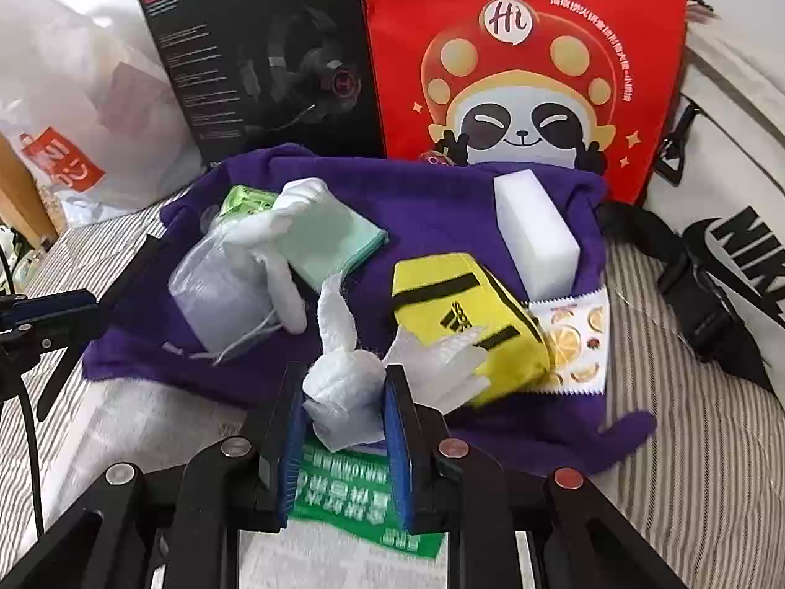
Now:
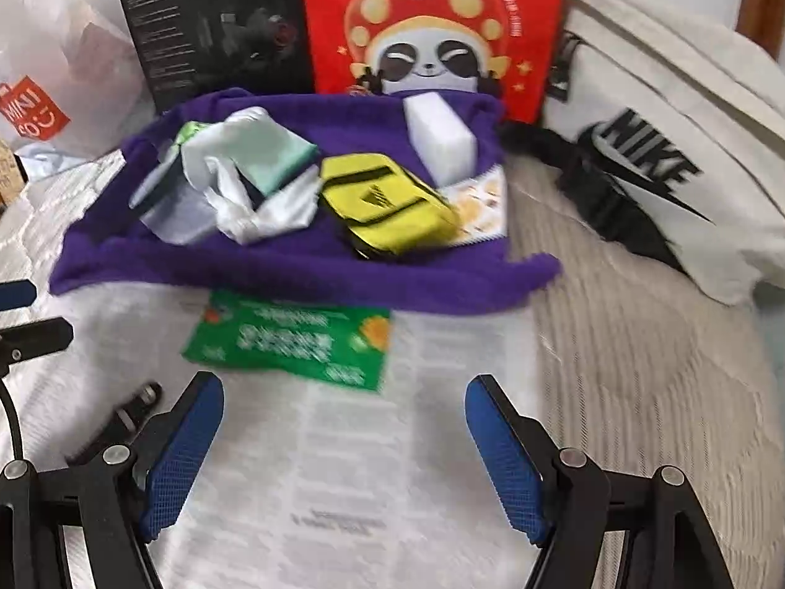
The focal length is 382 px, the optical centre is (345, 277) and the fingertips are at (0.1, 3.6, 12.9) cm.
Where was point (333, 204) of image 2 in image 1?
[406, 327]
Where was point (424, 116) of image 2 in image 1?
[518, 210]
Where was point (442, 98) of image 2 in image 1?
[538, 180]
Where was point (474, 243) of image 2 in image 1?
[568, 395]
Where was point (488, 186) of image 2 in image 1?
[591, 317]
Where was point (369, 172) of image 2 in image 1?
[450, 283]
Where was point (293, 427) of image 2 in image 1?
[338, 585]
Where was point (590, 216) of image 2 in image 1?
[691, 331]
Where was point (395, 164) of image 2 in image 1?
[481, 269]
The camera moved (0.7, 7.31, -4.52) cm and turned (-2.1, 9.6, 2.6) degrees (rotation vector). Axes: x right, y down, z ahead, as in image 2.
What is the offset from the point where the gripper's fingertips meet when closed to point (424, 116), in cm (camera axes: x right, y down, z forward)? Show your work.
In image 1: (518, 210)
Lens distortion: too large to triangulate
Depth by eye ≈ 28.1 cm
Right of the camera ≈ 6.3 cm
Down from the camera ≈ -12.8 cm
From the fingertips = (right, down, depth) - fingertips = (6.3, -12.8, 28.1) - (0.1, 3.6, 12.9) = (6.2, -16.4, 15.2) cm
Between the fingers? no
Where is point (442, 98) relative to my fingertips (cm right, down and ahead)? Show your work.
In image 1: (538, 180)
Lens distortion: too large to triangulate
Depth by eye ≈ 29.4 cm
Right of the camera ≈ 8.3 cm
Down from the camera ≈ -15.4 cm
From the fingertips = (right, down, depth) - fingertips = (8.3, -15.4, 29.4) - (0.1, 3.6, 12.9) = (8.2, -19.0, 16.5) cm
Between the fingers? no
